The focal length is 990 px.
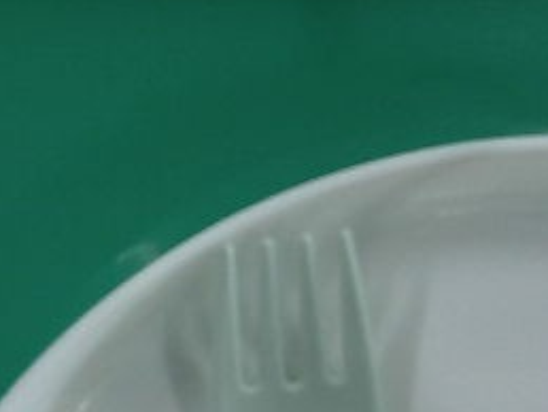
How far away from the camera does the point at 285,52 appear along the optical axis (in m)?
0.146

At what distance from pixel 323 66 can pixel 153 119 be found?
2.6 centimetres

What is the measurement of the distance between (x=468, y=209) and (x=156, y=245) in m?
0.047

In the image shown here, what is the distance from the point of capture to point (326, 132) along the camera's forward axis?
0.147m

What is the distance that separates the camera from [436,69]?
0.482 feet

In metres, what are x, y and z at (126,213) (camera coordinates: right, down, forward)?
(-0.022, 0.001, 0.147)

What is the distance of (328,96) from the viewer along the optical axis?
147 mm

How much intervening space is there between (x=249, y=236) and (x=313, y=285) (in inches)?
0.46

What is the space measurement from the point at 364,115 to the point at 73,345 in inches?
2.18

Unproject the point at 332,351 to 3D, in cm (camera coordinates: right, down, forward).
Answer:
(0.9, 2.1, 14.3)

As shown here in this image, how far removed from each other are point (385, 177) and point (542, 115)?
0.027 meters

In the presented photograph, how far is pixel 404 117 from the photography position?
14.7 centimetres

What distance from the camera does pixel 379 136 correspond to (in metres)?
0.147

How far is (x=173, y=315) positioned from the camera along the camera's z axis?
5.74 inches

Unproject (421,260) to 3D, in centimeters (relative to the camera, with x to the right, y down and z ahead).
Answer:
(2.2, 0.8, 14.5)

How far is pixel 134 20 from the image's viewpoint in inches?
5.67

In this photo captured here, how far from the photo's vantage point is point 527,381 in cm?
14.6
